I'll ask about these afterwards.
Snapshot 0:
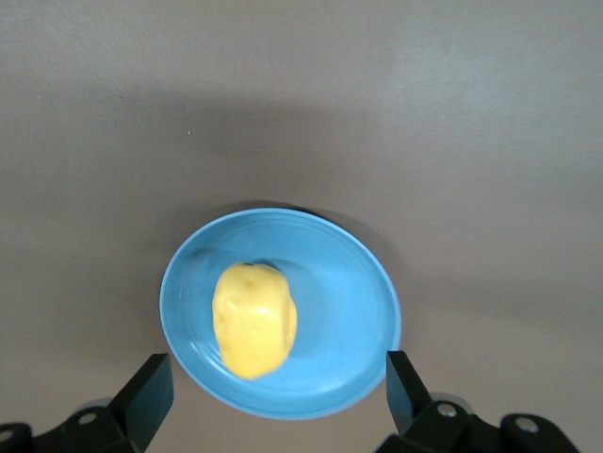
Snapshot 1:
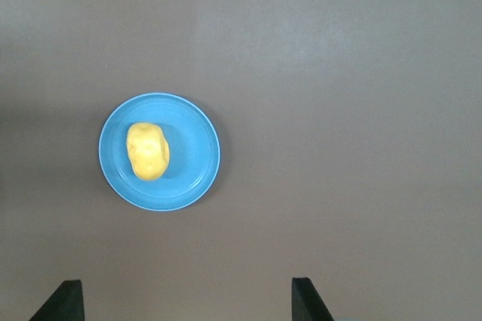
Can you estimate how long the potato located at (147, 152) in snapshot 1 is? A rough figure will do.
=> The longest visible dimension of the potato located at (147, 152) in snapshot 1 is 4in.
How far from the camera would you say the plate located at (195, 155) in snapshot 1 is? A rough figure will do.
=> The range from the camera to the plate located at (195, 155) in snapshot 1 is 23in.
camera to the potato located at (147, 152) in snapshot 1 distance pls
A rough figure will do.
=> Measured from the camera, the potato located at (147, 152) in snapshot 1 is 21in away.
